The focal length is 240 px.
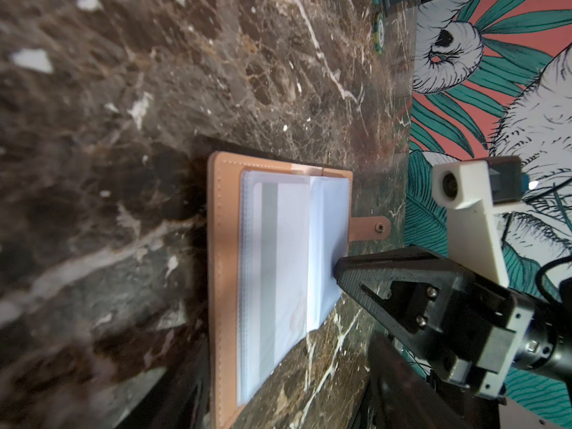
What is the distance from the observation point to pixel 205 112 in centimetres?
9.1

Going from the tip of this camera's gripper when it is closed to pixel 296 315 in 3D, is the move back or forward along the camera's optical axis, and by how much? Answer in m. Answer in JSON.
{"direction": "forward", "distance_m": 0.046}

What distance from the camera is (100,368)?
69mm

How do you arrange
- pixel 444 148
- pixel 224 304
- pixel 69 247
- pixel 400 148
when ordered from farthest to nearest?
pixel 444 148
pixel 400 148
pixel 224 304
pixel 69 247

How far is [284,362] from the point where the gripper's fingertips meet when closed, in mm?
70

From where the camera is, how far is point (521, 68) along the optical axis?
0.510 meters

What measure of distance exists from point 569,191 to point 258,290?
700 millimetres

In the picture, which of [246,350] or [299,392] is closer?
[246,350]

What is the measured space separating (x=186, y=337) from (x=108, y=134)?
7.0 cm

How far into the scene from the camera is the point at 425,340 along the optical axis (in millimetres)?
171

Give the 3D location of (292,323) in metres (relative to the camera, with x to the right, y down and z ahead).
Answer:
(0.004, 0.058, 0.138)

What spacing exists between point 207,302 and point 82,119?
0.070m

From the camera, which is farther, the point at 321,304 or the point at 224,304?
the point at 321,304

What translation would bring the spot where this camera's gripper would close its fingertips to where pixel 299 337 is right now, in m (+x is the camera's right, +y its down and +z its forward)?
(0.008, 0.021, 0.051)

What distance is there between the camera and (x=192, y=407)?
3.25 inches

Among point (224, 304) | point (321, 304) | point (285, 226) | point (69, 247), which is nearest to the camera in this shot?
point (69, 247)

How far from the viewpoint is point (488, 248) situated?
162 millimetres

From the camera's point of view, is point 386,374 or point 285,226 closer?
point 386,374

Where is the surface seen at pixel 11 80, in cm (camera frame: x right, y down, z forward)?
(-5.8, -2.6, 5.1)

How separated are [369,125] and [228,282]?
9.78 inches

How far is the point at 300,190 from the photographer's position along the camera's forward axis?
133 millimetres

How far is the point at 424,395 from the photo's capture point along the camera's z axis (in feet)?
0.209

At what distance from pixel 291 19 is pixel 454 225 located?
7.04 inches

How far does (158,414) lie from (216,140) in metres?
0.082

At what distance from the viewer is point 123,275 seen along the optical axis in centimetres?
7.2

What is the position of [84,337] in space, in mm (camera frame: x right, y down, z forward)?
(-54, 31, 66)

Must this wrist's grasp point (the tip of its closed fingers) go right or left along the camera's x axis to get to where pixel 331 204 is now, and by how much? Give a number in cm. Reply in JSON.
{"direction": "right", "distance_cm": 3.2}
